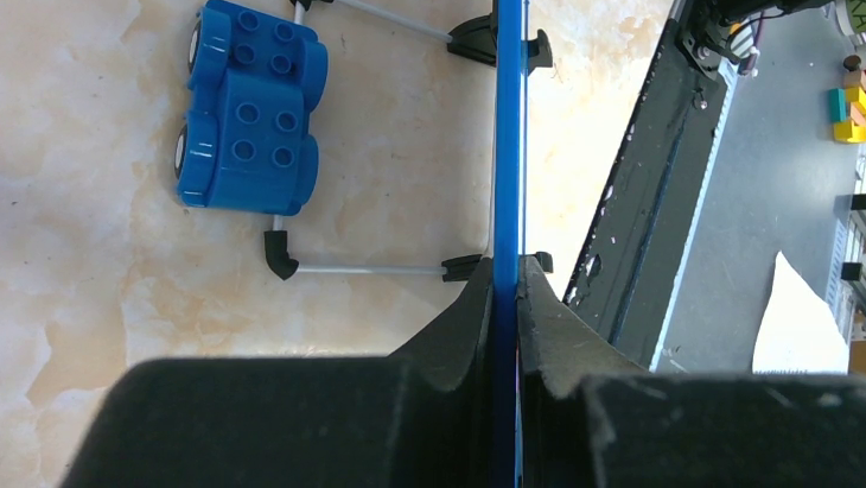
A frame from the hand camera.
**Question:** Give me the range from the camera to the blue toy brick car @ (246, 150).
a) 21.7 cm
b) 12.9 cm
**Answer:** a) 21.7 cm

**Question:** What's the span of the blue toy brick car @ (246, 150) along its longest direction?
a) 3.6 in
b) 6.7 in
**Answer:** a) 3.6 in

